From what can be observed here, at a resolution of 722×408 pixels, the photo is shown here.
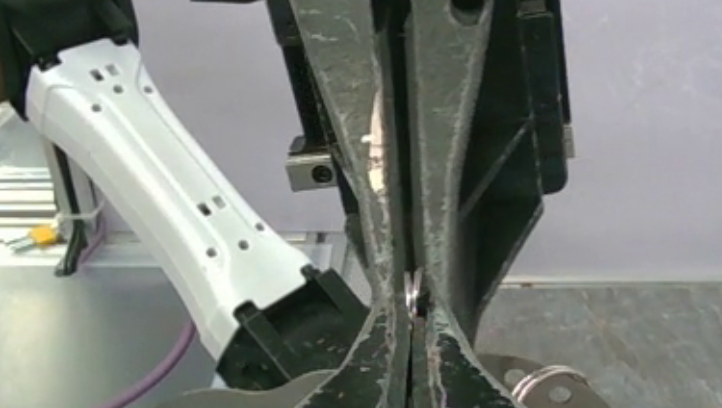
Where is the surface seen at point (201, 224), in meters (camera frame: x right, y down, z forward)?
(-0.086, 0.011, 0.465)

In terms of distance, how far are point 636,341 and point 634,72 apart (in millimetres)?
230

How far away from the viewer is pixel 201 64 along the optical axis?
0.736m

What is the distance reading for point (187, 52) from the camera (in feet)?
2.401

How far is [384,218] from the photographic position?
165mm

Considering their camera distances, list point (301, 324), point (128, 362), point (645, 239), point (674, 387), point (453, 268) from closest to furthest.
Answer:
point (453, 268)
point (301, 324)
point (674, 387)
point (128, 362)
point (645, 239)

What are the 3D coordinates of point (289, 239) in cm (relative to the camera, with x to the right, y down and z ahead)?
(-6.5, 3.4, 80.0)

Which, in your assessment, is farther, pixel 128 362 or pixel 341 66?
pixel 128 362

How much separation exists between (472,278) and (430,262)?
3.1cm

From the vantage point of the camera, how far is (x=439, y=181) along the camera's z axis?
0.166 m

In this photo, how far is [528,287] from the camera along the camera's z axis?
0.712 metres

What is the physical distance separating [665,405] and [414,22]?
48.7cm

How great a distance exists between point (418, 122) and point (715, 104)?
615 mm

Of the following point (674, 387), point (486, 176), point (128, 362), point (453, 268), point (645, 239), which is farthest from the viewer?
point (645, 239)

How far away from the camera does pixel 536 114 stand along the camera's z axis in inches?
8.28

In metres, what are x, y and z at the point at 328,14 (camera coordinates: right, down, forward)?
(-0.006, -0.040, 0.180)

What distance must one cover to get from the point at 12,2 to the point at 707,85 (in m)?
0.538

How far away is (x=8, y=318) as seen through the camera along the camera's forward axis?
71.0 centimetres

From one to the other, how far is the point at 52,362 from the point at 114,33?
28.3 cm

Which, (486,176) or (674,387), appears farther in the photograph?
(674,387)

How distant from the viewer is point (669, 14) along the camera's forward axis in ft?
2.204

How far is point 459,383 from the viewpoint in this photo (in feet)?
0.324

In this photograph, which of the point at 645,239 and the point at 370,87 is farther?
the point at 645,239
